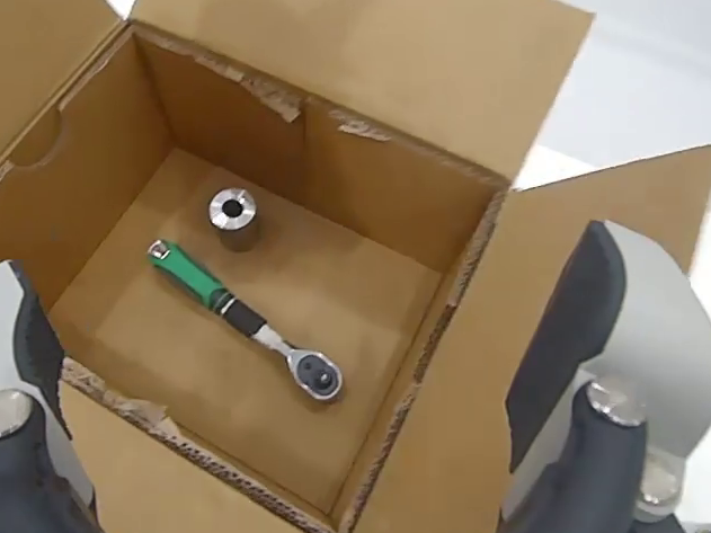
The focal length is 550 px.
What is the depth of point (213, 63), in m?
0.407
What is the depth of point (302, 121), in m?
0.408
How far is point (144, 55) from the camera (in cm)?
43.9
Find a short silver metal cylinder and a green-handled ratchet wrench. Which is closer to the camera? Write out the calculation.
Short silver metal cylinder: at (231, 211), depth ≈ 47.2 cm
Green-handled ratchet wrench: at (317, 376), depth ≈ 42.6 cm
Compare the depths: 42.6 < 47.2
Closer to the camera: green-handled ratchet wrench
